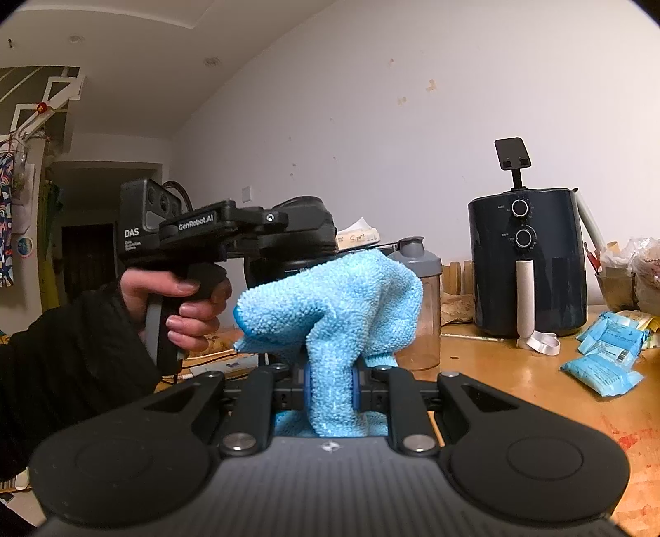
Prompt: What's the camera's distance to the point at 377,193, in cm? Roughly is fine.
Response: 120 centimeters

Prompt: Need the farther of the point at 199,146 and the point at 386,47 from the camera.
Response: The point at 199,146

Prompt: What is the distance between the camera and the point at 232,224, in cm? Roughly is fine.
Response: 20 centimeters

Prompt: How much further from the camera does the point at 195,366 appear to be than the point at 432,313, in cm? Roughly is fine.
Response: 14 centimeters

Prompt: What's the distance to the point at 552,79 from the camera position, in cm? Roughly is fine.
Response: 67 centimeters

